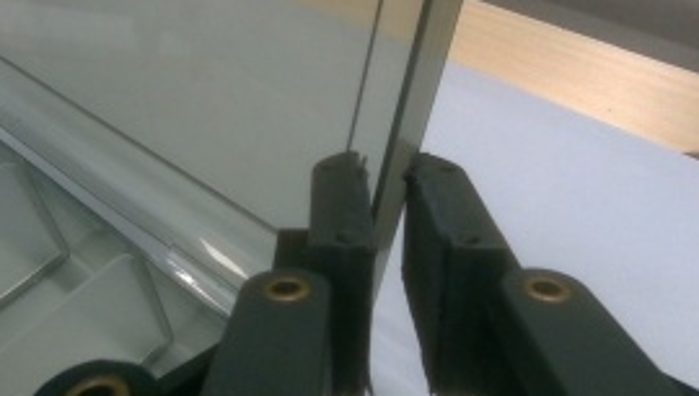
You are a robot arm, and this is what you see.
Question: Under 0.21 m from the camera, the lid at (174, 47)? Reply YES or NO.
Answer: YES

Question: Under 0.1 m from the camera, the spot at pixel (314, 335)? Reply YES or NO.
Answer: YES

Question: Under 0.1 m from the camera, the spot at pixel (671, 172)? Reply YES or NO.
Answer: NO

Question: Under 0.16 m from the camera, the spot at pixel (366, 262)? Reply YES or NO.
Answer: YES

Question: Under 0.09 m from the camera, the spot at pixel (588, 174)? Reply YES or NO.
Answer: NO

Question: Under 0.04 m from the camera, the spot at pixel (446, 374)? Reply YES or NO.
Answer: NO

